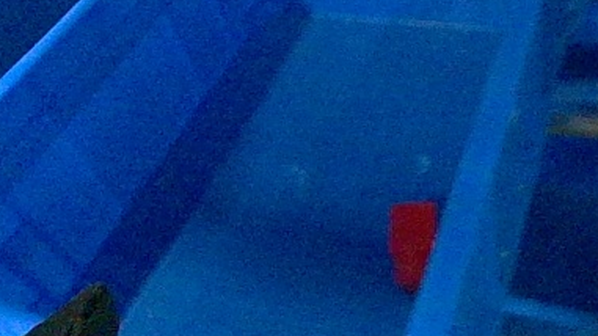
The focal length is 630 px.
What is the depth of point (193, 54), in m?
0.568
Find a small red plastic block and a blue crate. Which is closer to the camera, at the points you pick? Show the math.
Small red plastic block: pixel (413, 220), depth ≈ 42.1 cm
Blue crate: pixel (297, 63), depth ≈ 64.1 cm
Compare the depths: 42.1 < 64.1
Closer to the camera: small red plastic block
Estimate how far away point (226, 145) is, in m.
0.567
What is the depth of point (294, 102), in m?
0.595
